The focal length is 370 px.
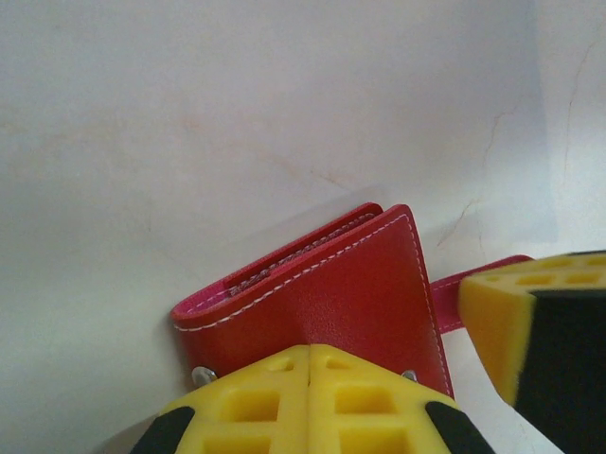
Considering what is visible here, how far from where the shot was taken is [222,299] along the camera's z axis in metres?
0.089

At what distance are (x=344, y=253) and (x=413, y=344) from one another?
4.4cm

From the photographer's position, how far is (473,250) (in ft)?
0.561

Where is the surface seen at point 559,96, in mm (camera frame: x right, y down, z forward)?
(171, -87, 246)

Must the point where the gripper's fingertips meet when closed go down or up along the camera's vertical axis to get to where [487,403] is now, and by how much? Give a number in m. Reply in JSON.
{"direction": "down", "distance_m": 0.051}

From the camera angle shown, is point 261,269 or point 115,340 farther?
point 261,269

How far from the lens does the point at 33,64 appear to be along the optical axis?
0.069 metres

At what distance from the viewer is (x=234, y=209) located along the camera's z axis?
3.72 inches

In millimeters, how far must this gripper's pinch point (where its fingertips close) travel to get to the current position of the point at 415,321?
44

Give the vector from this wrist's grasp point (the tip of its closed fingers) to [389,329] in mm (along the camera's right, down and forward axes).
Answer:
(25, -4, 19)

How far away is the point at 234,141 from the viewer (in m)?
0.095

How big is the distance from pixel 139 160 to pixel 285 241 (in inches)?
1.69

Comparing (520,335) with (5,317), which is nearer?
(5,317)

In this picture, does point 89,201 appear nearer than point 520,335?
Yes

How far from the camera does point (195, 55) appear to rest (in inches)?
3.48

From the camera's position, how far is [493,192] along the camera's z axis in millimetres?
184

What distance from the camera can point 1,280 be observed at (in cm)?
6.5

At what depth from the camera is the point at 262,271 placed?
0.317 feet

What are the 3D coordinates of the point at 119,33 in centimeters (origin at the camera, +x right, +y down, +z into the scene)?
(-3.9, -4.1, 7.8)

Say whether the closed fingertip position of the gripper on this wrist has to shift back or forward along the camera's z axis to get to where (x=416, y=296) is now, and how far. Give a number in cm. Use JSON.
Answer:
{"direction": "forward", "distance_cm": 2.8}

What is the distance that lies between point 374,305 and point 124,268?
6.7 centimetres

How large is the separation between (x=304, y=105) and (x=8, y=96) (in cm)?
6.9

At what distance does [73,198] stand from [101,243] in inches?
0.41

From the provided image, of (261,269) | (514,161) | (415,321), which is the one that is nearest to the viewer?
(261,269)

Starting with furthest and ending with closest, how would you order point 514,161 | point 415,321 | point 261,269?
point 514,161, point 415,321, point 261,269

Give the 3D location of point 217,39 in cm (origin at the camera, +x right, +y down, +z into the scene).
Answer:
(-2.1, -4.7, 9.2)

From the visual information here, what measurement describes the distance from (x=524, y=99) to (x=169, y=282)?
217mm
